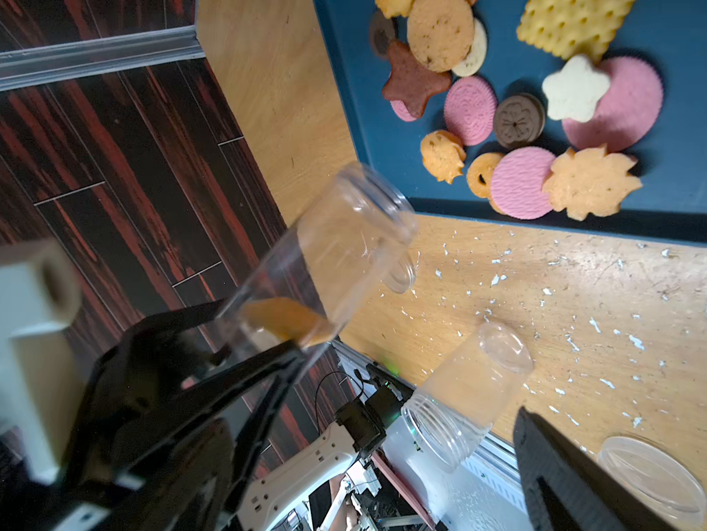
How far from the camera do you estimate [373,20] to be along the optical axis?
236 mm

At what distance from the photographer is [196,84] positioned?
685 millimetres

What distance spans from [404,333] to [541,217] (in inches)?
12.23

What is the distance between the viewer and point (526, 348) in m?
0.273

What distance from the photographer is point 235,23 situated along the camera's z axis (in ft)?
1.464

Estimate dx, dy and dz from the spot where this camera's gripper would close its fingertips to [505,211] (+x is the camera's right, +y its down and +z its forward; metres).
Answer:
(0.100, -0.085, 0.105)

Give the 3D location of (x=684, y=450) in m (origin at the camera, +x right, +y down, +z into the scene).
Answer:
(0.235, 0.123, 0.197)

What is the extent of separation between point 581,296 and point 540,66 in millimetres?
148

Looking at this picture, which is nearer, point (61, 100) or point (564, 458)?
point (564, 458)

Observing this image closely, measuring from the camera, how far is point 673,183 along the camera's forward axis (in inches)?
5.49

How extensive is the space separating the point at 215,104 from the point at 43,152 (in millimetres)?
320

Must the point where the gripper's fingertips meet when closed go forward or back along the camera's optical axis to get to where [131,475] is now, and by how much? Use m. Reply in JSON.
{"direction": "forward", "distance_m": 0.023}

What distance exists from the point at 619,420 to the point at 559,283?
0.393ft

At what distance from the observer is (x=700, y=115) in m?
0.122

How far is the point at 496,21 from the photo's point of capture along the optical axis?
6.73 inches

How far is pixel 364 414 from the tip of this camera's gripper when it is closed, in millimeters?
513

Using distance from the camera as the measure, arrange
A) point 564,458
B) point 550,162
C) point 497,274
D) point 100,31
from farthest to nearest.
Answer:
point 100,31, point 497,274, point 550,162, point 564,458

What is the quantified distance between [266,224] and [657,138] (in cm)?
73.8

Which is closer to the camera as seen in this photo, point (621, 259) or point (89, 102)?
point (621, 259)

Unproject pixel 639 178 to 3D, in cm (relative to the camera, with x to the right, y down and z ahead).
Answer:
(15.3, -4.4, 14.9)

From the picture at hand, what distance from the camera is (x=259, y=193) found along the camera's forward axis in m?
0.761

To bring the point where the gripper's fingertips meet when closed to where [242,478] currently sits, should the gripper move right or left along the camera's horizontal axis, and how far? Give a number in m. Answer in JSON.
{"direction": "left", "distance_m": 0.058}

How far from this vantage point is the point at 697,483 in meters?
0.200

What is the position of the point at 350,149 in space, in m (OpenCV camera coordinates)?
(-0.002, -0.130, 0.357)

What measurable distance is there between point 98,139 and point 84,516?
2.328ft

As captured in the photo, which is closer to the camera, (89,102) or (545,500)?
(545,500)

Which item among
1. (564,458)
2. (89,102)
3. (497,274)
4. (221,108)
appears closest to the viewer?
(564,458)
